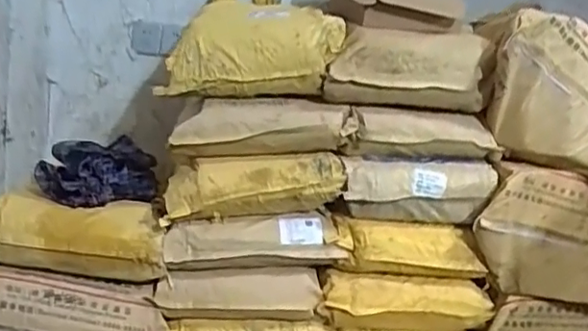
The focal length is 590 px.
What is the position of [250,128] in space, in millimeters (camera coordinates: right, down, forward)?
(-94, -80, 1271)

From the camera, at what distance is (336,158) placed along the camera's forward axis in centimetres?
137.9

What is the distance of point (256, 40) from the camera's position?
1320 millimetres

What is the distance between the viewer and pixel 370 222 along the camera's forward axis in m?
1.382

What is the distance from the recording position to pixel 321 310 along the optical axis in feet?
4.620

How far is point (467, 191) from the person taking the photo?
4.612 feet

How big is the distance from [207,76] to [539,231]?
2.788ft

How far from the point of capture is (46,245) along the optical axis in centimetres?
129.5

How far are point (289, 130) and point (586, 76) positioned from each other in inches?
27.35

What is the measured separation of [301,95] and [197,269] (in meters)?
0.475

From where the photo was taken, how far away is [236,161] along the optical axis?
4.468 feet

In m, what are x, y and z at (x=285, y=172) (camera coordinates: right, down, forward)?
(-0.018, 0.016, 1.328)

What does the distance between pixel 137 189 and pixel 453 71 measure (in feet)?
2.657

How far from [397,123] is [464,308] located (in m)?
0.490

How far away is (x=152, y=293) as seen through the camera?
54.56 inches

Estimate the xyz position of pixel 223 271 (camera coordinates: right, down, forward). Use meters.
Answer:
(-0.168, 0.252, 1.397)

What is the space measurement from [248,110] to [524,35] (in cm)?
62.0

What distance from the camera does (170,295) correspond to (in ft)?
4.526
